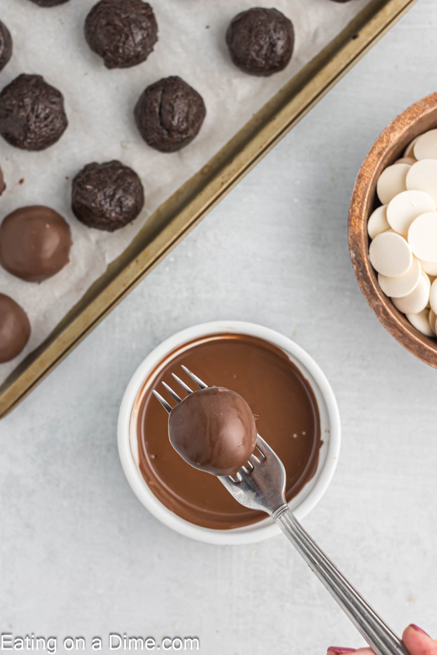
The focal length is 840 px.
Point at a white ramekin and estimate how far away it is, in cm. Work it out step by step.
Location: (296, 501)
Endpoints: (120, 448), (338, 421)
Span in the image = √((338 − 120)² + (448 − 421)²) = 220 px
Physical span ≈ 9.1 cm
Depth = focal length × physical span ÷ span in the image = 840 × 9.1 ÷ 220 = 34.7 cm
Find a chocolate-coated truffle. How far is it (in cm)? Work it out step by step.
Location: (213, 430)
Endpoints: (181, 401), (246, 461)
Span in the image = √((246 − 181)² + (461 − 401)²) = 88 px
Physical span ≈ 3.1 cm
Depth = focal length × physical span ÷ span in the image = 840 × 3.1 ÷ 88 = 29.6 cm
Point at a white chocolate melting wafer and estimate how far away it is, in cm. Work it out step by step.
Location: (390, 254)
Endpoints: (378, 234), (403, 274)
Span in the image = √((403 − 378)² + (274 − 234)²) = 47 px
Physical span ≈ 1.9 cm
Depth = focal length × physical span ÷ span in the image = 840 × 1.9 ÷ 47 = 34.0 cm
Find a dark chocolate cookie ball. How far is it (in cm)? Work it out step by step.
Location: (169, 114)
Endpoints: (158, 149), (179, 77)
Span in the image = √((179 − 158)² + (149 − 77)²) = 75 px
Physical span ≈ 3.3 cm
Depth = focal length × physical span ÷ span in the image = 840 × 3.3 ÷ 75 = 37.0 cm
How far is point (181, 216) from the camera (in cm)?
36.7
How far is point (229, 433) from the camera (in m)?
0.29
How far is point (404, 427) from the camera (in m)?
0.38
